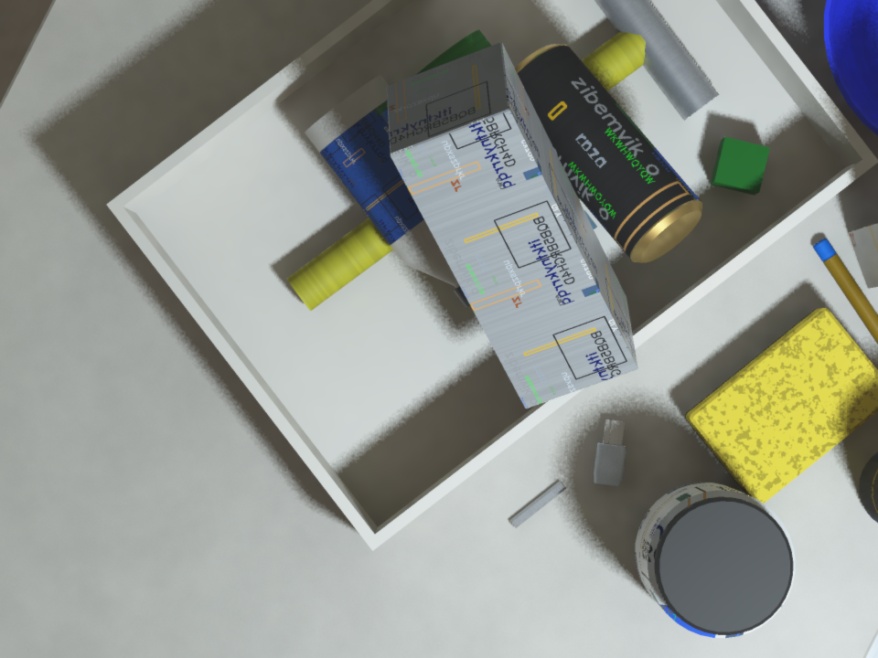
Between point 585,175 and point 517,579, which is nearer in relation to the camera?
point 585,175

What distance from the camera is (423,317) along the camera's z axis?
5.686 ft

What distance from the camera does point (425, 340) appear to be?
173.3 cm

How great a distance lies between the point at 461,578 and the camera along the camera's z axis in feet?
5.69

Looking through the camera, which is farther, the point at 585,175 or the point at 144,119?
the point at 144,119

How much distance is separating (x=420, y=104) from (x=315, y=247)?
208 millimetres

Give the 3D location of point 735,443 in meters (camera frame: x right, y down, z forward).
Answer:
(0.180, 0.070, 1.698)

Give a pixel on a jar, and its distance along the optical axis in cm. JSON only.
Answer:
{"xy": [715, 559], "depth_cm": 160.2}

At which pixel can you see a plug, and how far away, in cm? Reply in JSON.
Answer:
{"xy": [610, 455], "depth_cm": 172.1}

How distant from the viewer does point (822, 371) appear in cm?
169.9

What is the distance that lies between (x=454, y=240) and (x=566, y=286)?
7.3 centimetres

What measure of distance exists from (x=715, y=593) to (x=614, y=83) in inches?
12.90

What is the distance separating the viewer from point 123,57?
173.8cm

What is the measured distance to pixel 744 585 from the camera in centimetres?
160.1

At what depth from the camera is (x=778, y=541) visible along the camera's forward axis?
1602 millimetres

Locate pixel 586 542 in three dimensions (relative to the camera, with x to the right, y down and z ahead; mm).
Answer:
(92, 133, 1734)

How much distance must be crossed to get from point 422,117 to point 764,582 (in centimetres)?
33.3

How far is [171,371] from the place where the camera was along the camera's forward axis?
1.74 meters
